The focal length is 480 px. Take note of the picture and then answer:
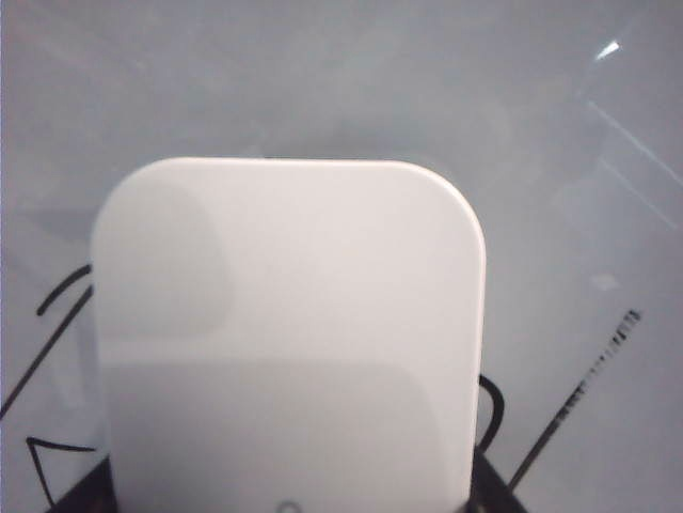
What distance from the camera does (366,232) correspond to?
8.5 cm

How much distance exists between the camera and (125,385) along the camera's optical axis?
86 millimetres

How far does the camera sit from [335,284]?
3.38 inches

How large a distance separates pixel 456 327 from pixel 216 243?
45 mm

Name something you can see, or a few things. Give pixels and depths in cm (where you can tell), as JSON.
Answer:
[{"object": "writing", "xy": [43, 354]}, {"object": "eraser", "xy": [289, 332], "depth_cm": 8.7}]

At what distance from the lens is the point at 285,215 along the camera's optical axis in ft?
0.275

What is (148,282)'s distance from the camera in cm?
8.5

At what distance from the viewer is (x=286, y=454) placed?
0.089 metres

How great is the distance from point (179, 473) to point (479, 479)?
0.055 metres

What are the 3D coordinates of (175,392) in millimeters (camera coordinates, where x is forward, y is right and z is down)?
(88, -31, 25)

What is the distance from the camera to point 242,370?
8.7cm

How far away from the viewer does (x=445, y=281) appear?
8.5 cm

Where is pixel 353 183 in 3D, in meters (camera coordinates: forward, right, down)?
(0.083, 0.001, -0.012)

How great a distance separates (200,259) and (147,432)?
0.033m
